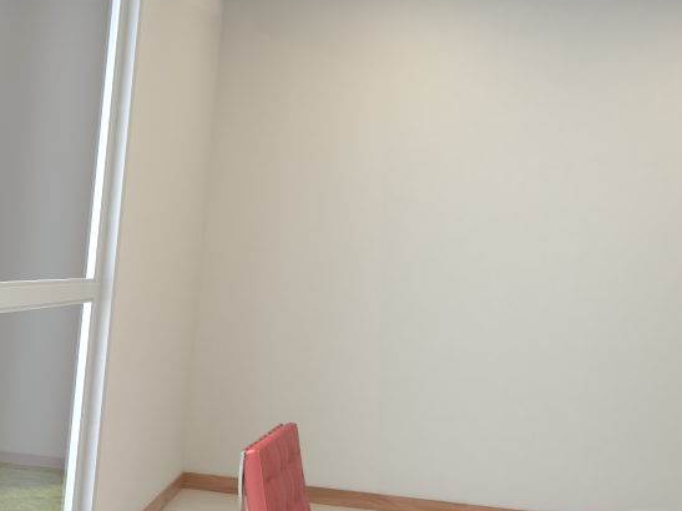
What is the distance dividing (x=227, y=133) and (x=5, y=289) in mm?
3378

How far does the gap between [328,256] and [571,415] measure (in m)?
1.68

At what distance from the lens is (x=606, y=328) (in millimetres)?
6549

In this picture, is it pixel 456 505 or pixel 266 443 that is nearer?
pixel 266 443

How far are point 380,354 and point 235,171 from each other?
1.40m

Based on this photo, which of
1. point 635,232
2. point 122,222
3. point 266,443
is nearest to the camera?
point 266,443

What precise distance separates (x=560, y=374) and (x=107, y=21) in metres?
3.53

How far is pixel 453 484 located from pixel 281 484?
9.97 ft

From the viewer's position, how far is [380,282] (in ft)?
21.7

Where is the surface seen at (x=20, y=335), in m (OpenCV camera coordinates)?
(-1.07, 0.27, 3.63)

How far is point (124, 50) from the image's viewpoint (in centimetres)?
455

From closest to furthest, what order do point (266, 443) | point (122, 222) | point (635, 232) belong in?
point (266, 443) → point (122, 222) → point (635, 232)

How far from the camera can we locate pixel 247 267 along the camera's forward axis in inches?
262

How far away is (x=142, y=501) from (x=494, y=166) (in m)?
2.79

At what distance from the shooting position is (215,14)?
6.35 meters

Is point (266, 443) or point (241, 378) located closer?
point (266, 443)

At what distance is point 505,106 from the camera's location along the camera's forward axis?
6585 millimetres

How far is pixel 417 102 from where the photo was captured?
6.61 metres

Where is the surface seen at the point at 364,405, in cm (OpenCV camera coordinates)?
(14, 88, 661)

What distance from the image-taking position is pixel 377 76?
6.62 metres

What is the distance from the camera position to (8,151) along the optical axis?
3.34 metres

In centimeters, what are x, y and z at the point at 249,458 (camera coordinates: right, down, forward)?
(-29, 64, 354)

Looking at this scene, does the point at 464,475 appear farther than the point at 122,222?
Yes
